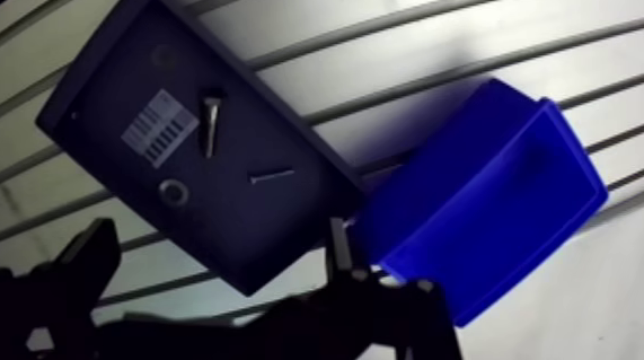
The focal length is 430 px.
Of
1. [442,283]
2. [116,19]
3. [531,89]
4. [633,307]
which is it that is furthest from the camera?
[633,307]

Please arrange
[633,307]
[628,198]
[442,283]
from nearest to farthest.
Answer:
[442,283], [628,198], [633,307]

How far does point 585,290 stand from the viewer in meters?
0.391

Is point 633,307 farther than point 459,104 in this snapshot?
Yes

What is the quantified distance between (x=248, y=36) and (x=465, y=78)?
155mm

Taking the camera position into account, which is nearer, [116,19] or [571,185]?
[116,19]

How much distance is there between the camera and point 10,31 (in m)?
0.251

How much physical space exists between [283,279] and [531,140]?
0.771 feet

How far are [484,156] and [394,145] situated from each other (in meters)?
0.082

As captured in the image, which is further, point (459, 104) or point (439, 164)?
point (459, 104)

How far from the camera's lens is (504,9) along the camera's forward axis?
0.893ft

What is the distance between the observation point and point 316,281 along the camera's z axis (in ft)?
1.192

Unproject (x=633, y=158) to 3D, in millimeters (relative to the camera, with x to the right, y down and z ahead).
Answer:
(301, -21, 337)

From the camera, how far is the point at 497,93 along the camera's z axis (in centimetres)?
27.4

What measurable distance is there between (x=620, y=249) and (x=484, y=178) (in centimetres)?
20.3

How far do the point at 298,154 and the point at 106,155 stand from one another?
141mm

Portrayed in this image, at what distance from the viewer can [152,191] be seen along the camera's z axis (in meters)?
0.303

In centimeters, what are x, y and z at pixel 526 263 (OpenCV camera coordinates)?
(14.8, 6.0, 28.4)

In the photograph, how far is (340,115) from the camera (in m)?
0.303

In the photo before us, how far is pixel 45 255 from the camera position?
33.0 centimetres

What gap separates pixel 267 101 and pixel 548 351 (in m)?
0.427

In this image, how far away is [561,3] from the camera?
0.890 feet

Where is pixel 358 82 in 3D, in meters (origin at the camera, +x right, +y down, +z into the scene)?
(0.025, -0.066, 0.290)
